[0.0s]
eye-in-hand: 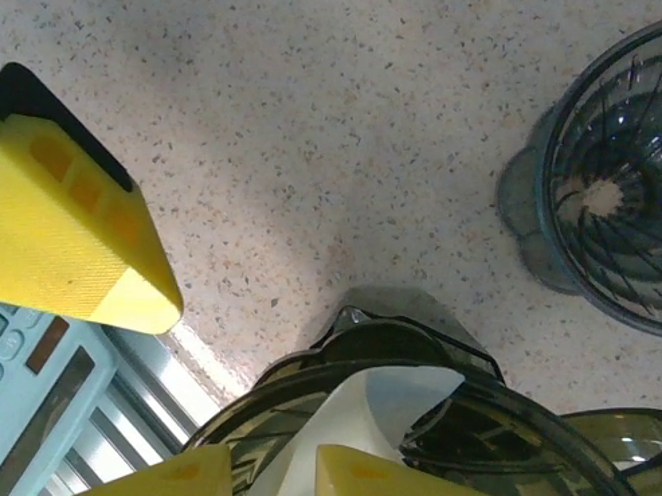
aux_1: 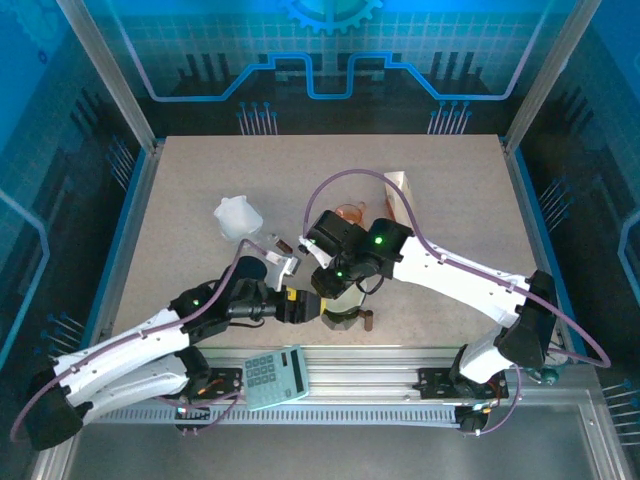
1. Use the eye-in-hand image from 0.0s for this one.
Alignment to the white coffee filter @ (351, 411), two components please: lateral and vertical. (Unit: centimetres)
1.4 centimeters to the right, then 1.0 centimeters up
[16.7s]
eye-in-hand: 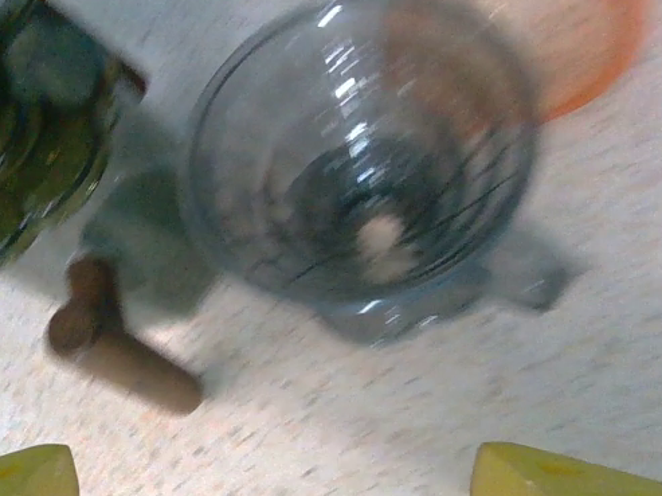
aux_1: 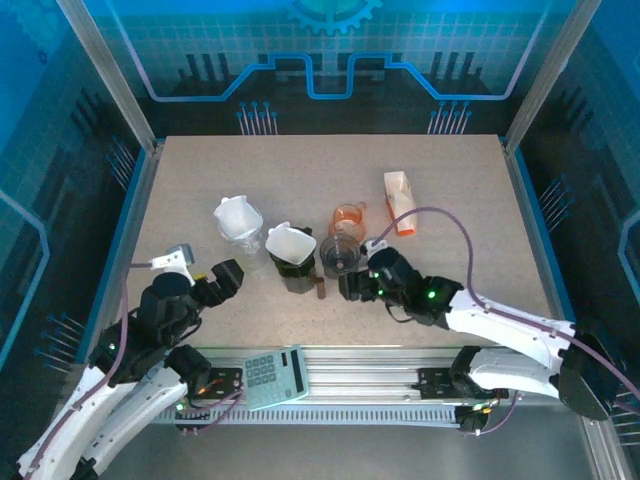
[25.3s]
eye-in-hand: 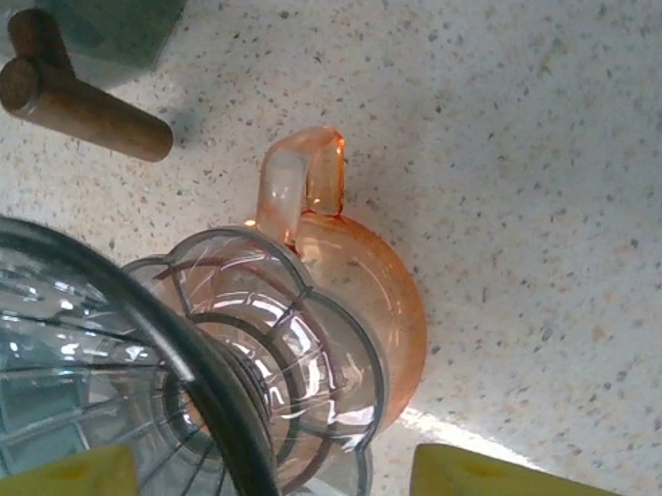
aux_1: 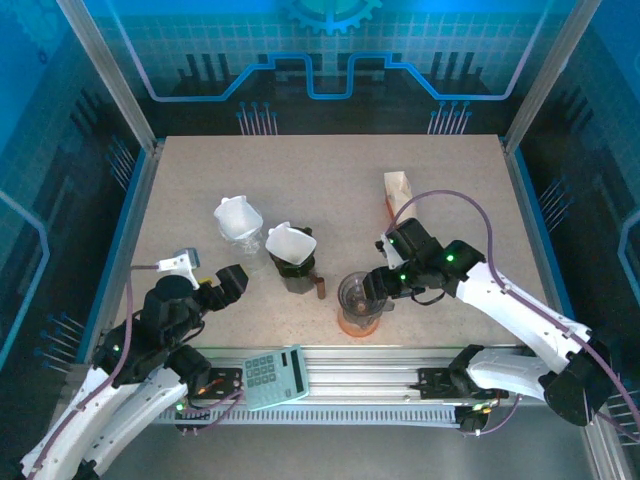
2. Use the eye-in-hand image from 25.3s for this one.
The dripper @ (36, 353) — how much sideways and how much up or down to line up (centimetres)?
5.4 centimeters to the left, then 0.3 centimeters up
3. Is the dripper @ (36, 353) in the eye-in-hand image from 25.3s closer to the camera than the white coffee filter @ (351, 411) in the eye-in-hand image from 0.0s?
no
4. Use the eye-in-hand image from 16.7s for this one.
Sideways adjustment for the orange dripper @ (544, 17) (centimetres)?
12.4 centimeters to the right
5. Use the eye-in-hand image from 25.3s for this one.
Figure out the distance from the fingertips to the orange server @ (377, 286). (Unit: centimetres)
12.8 centimeters
